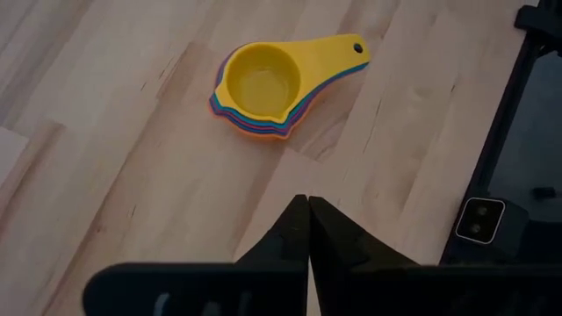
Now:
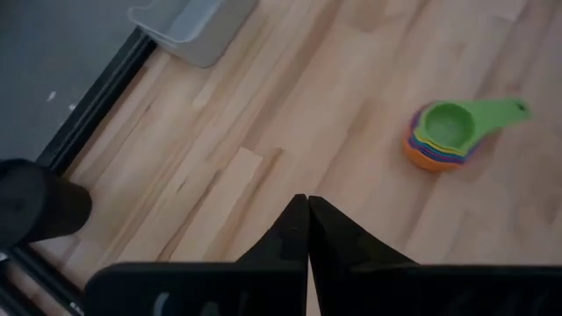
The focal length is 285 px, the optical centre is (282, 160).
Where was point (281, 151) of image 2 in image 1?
[59, 128]
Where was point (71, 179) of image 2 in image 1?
out of view
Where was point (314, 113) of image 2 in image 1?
[106, 67]
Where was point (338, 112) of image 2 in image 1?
[141, 64]
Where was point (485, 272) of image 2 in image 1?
on the gripper
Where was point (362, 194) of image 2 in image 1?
[178, 179]
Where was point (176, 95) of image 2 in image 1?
out of view
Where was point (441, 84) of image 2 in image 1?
[281, 18]
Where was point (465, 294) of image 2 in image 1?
on the gripper
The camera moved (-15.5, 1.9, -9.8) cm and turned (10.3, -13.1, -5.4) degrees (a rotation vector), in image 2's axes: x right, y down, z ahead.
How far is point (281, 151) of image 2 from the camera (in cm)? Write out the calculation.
In image 1: (59, 128)
Lens distortion: small
Corrected for the turn = (59, 128) rotated by (-10.3, 13.1, 5.4) degrees = (152, 165)
Shift in x = 152 - 281 = -129 px
Pixels from centre = 152 - 282 = -130 px
Depth = (focal length * move right - pixels from centre * move ahead) / shift = (285 * (-15.5) - (-130) * (-9.8)) / (-129) = (-4417.5 - 1274) / (-129) = -5691.5 / (-129) = 44.1 cm
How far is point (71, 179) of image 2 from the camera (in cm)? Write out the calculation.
In image 1: out of view, so can't triangulate
Depth by eye ~ 47.6 cm
